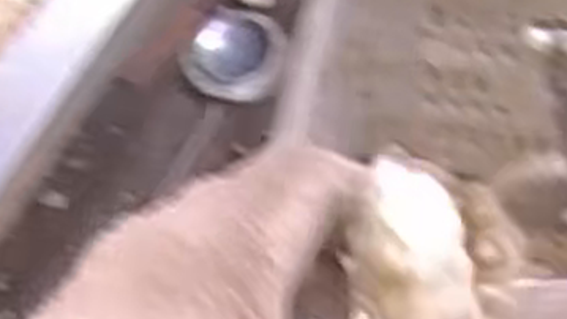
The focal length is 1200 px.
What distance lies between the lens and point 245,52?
70.7 centimetres

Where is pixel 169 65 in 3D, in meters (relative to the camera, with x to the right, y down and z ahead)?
(-0.066, -0.055, 0.700)

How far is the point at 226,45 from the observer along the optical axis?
70.6cm

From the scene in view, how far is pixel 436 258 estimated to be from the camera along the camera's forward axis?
0.303 metres

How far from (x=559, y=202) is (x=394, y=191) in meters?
0.054

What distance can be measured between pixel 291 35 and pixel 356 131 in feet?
0.471

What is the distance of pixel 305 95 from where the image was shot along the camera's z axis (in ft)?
2.254

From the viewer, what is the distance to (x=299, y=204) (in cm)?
30.6

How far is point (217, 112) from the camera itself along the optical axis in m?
0.711

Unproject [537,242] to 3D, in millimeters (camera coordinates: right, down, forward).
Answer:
(71, 23, 336)

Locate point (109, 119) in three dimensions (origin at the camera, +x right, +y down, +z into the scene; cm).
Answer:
(-10.0, -2.3, 69.3)

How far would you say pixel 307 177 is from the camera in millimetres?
311

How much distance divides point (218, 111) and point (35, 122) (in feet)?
0.839

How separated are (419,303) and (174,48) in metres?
0.419

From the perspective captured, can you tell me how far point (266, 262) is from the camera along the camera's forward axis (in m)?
0.292

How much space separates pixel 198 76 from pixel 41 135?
248 mm

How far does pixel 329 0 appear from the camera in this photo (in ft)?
2.304
